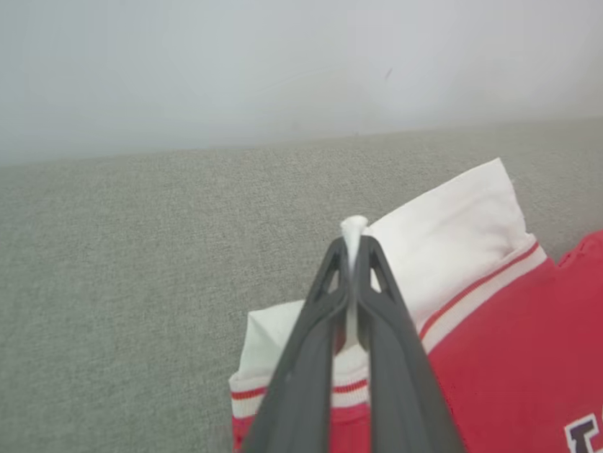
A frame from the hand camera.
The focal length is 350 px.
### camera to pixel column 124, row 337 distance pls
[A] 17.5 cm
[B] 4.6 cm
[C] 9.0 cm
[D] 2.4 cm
A

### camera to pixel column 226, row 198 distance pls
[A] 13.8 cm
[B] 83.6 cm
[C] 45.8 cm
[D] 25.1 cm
D

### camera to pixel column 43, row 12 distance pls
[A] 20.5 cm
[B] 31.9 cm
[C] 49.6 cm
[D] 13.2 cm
B

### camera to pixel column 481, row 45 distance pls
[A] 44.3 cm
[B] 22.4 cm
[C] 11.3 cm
A

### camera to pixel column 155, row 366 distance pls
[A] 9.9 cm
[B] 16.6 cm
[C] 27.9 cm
B

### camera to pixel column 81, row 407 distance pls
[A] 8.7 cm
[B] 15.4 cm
B

